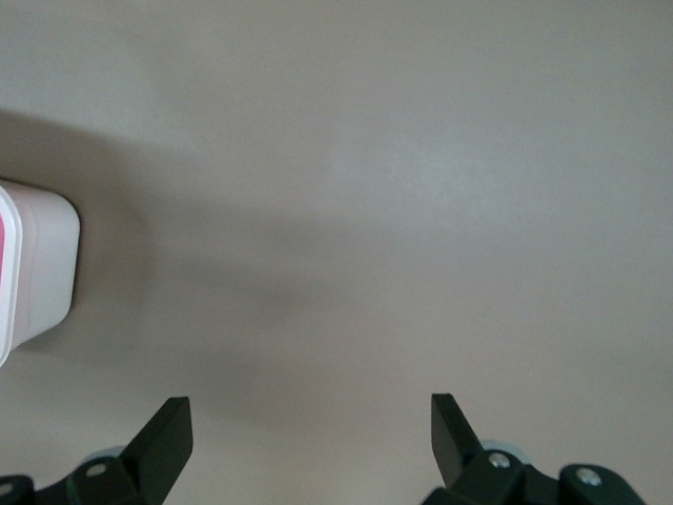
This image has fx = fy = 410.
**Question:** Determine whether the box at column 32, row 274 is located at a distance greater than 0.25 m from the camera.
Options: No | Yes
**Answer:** Yes

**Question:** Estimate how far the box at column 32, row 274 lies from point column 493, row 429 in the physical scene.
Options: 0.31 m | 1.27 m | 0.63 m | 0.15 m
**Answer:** 0.63 m

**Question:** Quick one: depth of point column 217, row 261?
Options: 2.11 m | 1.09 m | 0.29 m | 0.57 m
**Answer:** 0.57 m

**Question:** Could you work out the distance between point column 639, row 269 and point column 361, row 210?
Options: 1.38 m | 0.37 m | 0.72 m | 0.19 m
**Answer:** 0.37 m

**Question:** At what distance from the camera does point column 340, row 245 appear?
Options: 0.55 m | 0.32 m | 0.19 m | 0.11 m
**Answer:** 0.55 m

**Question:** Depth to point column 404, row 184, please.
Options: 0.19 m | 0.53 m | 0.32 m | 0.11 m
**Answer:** 0.53 m

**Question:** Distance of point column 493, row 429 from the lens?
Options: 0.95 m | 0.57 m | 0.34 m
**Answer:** 0.57 m

